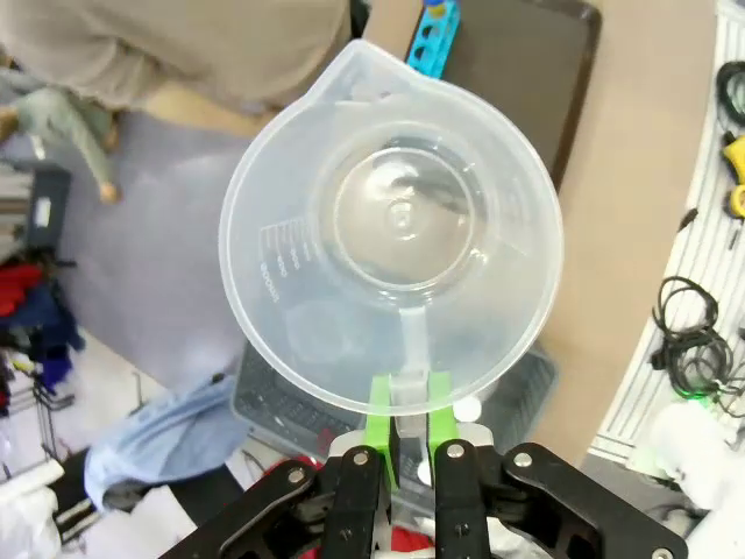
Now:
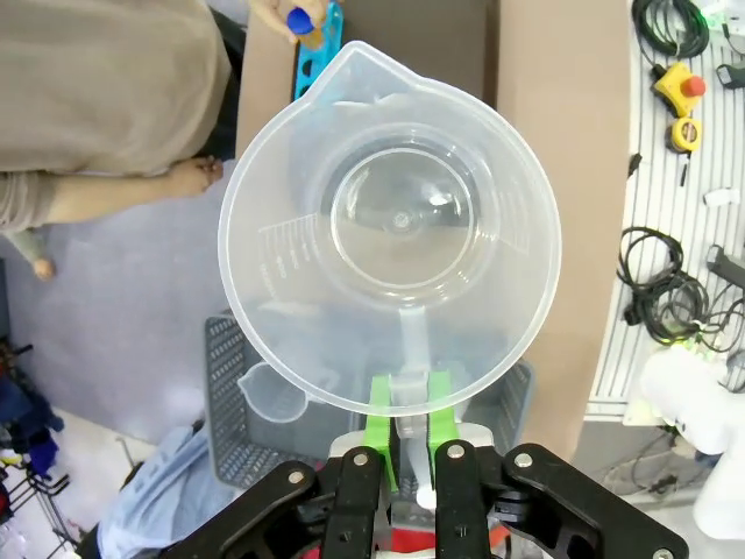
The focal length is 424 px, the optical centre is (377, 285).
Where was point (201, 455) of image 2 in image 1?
[214, 406]
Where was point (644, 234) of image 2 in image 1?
[686, 286]
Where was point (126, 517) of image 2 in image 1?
[122, 442]
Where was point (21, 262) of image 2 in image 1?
[89, 180]
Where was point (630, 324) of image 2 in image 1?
[655, 368]
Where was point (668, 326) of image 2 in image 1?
[690, 380]
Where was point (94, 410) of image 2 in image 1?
[119, 340]
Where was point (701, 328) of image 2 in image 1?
[720, 388]
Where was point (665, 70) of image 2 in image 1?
[735, 138]
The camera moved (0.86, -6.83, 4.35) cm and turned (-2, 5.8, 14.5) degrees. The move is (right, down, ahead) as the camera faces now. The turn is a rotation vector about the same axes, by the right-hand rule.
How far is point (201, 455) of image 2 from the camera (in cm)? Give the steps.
Match in image 1: (214, 406)
Lens distortion: too large to triangulate
Estimated depth ~ 149.2 cm
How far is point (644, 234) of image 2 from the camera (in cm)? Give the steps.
Match in image 1: (686, 286)
Lens distortion: too large to triangulate
Estimated depth ~ 67.5 cm
